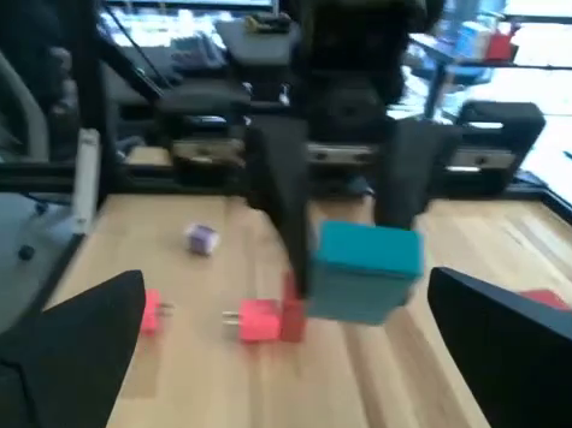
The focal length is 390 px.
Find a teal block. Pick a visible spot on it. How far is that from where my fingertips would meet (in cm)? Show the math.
Where the fingertips would meet: pixel (297, 281), depth: about 10.9 cm
Teal block: pixel (369, 262), depth: about 12.5 cm
Ahead = object depth - fingertip depth = 12.5 - 10.9 = 1.6 cm
Right of the fingertips: about 2.5 cm
Down from the fingertips: about -0.3 cm
Distance = sqrt(ahead^2 + right^2 + down^2) = sqrt(1.6^2 + 2.5^2 + (-0.3)^2) = 3.0 cm
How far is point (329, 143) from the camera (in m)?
0.20
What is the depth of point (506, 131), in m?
0.18
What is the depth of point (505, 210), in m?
0.63
